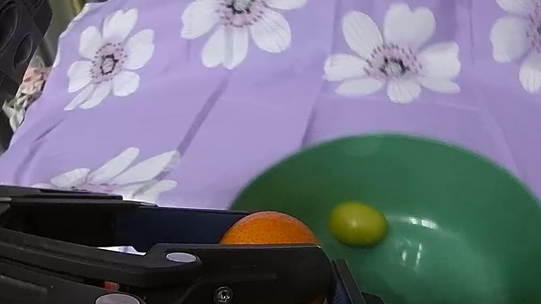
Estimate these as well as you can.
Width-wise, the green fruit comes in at 2 in.
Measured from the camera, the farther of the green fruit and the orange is the green fruit.
